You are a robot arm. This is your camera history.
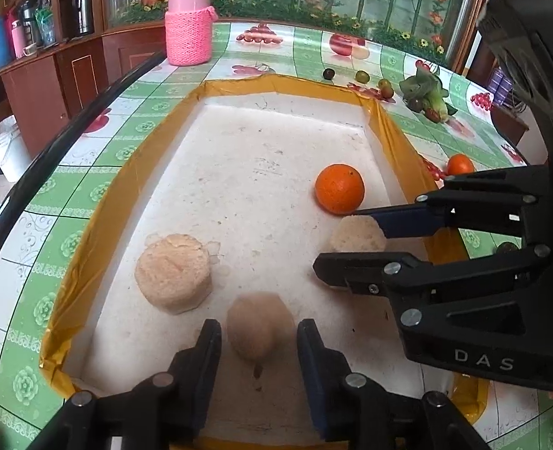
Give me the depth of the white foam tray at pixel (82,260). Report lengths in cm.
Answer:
10.2
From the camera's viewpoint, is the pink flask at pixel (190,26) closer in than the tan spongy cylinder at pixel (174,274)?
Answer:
no
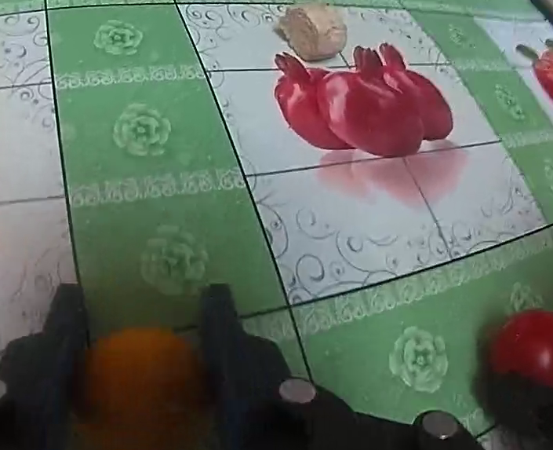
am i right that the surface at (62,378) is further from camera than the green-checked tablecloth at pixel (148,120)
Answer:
no
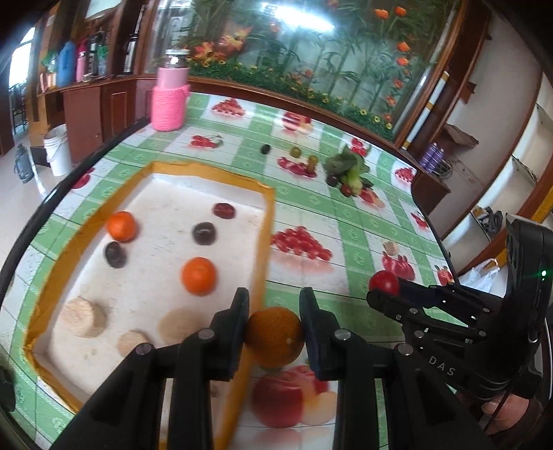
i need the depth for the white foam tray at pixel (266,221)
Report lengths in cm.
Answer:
23.7
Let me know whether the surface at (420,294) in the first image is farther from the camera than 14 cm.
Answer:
no
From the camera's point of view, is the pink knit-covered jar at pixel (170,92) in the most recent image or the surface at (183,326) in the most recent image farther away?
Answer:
pink knit-covered jar at pixel (170,92) in the most recent image
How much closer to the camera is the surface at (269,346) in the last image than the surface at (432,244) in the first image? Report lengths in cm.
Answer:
5.6
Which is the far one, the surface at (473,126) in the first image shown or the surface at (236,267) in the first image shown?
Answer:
surface at (473,126) in the first image shown
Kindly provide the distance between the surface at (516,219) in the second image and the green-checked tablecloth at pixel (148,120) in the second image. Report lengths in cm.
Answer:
15.4
